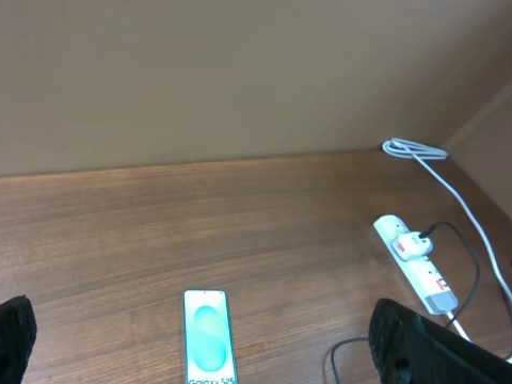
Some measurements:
Before I do anything, I need to know how wide the plug is.
1. 39 mm
2. 15 mm
3. 24 mm
4. 63 mm
-> 4. 63 mm
